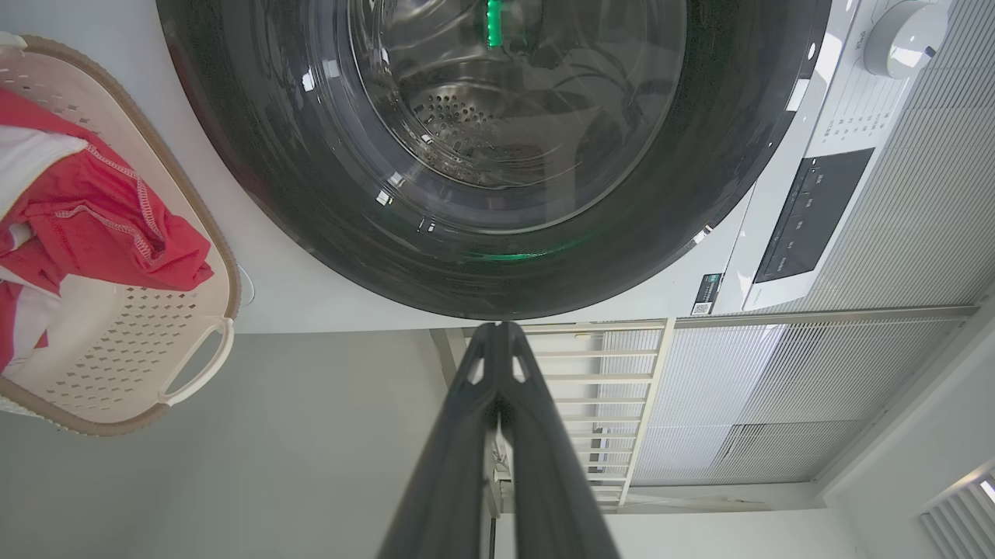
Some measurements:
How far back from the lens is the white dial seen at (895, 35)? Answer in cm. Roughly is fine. 28 cm
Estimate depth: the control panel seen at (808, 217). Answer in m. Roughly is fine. 0.36 m
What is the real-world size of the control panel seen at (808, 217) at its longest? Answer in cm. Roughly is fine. 13 cm
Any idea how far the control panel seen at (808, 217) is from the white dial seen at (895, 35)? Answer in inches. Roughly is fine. 6 in
